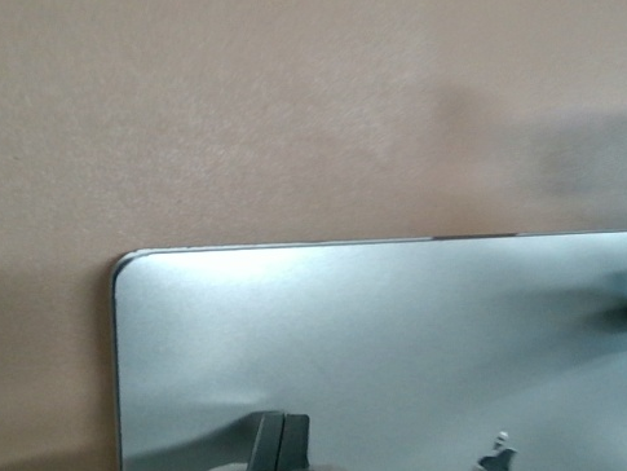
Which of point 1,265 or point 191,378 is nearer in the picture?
point 1,265

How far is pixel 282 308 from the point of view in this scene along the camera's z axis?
16.8 cm

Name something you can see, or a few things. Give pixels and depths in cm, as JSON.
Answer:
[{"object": "lid", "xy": [416, 352], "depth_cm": 19.4}]

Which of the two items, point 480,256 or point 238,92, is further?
point 480,256

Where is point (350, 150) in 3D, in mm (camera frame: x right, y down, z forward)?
(14, -31, 188)

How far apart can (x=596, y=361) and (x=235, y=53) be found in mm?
225

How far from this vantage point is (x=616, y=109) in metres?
0.269

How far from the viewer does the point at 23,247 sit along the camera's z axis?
0.446ft

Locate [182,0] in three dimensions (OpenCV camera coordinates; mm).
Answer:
(-40, -71, 155)

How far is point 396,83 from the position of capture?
197 millimetres

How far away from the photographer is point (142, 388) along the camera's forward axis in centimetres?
14.8

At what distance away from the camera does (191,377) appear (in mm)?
154

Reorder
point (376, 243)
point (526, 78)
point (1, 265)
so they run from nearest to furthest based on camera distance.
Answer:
point (1, 265)
point (376, 243)
point (526, 78)

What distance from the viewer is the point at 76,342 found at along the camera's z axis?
0.471 feet

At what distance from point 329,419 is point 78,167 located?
0.383ft

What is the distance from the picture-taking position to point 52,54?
0.138 meters

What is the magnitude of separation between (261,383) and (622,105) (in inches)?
9.68

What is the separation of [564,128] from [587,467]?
0.172m
